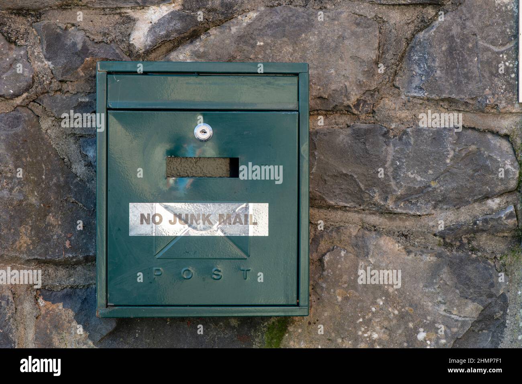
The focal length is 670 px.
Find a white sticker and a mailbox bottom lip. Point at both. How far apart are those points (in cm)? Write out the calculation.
White sticker: pixel (198, 219), depth ≈ 80.1 cm
Mailbox bottom lip: pixel (201, 311), depth ≈ 80.8 cm
Difference across the image ≈ 11.1 cm
Depth difference = 80.8 - 80.1 = 0.7 cm
Distance = √(difference across the image² + depth difference²) = √(11.1² + 0.7²) = 11.1 cm
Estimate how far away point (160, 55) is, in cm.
91.1
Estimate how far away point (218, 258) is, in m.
0.80
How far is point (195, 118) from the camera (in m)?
0.80
